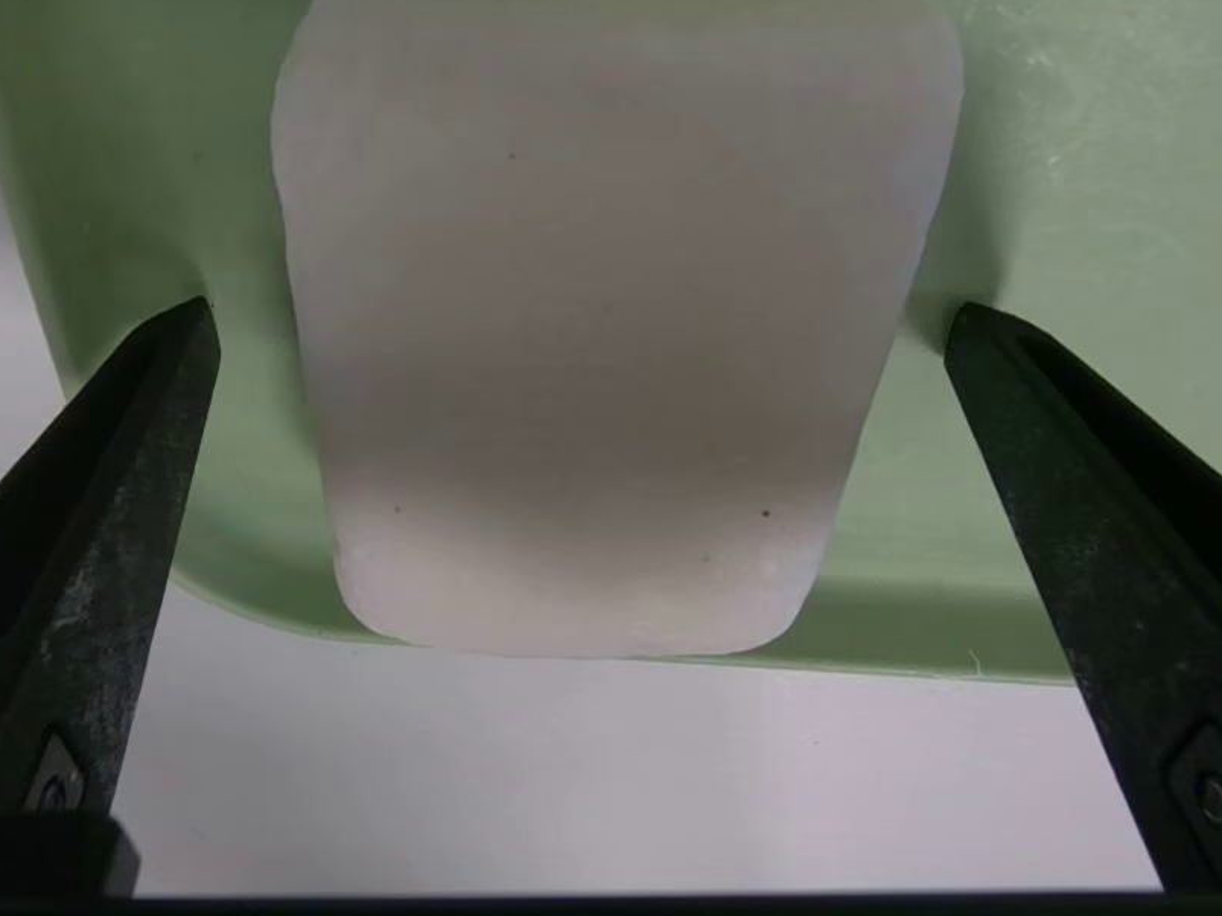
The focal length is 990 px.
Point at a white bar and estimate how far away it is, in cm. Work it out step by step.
Pixel: (597, 291)
Opposite edges: (292, 298), (906, 298)
Size in pixels = 906 − 292 = 614 px
Physical size ≈ 5.8 cm
Distance = focal length × physical size ÷ size in pixels = 990 × 5.8 ÷ 614 = 9.4 cm
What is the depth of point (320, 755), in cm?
20.6
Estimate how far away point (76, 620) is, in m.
0.080
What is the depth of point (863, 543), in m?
0.154
